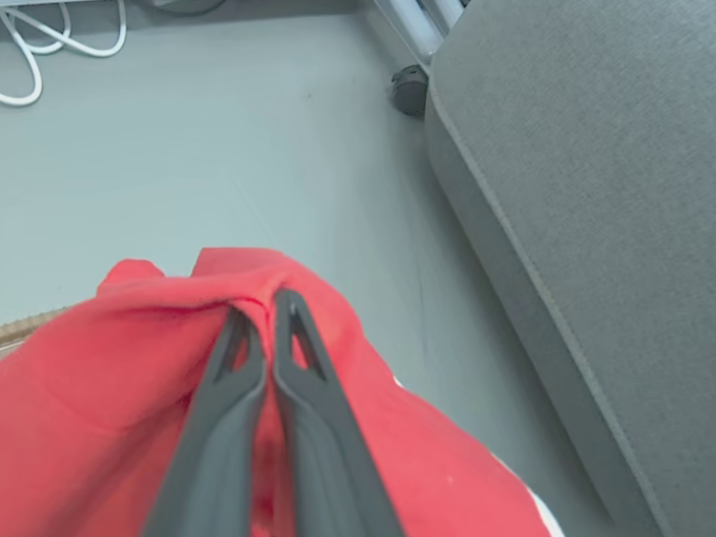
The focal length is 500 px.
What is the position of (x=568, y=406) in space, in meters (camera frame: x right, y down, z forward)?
(0.182, 0.121, 0.461)

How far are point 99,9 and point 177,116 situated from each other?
0.598 feet

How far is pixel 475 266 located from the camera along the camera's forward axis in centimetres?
60.2

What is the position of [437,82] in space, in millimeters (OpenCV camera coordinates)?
(79, -187, 516)

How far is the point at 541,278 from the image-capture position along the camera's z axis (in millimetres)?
443

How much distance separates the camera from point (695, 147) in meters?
0.333

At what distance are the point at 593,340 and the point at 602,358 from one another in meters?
0.015

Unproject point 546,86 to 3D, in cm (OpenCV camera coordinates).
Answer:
(14.5, -14.1, 40.9)

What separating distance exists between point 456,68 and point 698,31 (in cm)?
20.3

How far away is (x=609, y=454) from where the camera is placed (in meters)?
0.423

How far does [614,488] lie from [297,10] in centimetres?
66.8

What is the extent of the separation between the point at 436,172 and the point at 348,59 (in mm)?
236

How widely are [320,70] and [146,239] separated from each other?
1.116 ft

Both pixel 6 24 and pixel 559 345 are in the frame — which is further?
pixel 6 24

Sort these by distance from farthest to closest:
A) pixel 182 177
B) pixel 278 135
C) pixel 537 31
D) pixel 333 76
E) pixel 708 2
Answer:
pixel 333 76, pixel 278 135, pixel 182 177, pixel 537 31, pixel 708 2

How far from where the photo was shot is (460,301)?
570 millimetres

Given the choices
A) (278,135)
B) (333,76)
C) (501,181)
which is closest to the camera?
(501,181)

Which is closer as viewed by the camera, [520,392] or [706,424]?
[706,424]

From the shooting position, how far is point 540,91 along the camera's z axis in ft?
1.359

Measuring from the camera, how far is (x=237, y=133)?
0.559 meters

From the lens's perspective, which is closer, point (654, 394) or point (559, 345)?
point (654, 394)

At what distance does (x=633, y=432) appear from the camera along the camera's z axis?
0.394m

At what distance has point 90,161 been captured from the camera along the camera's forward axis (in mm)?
475
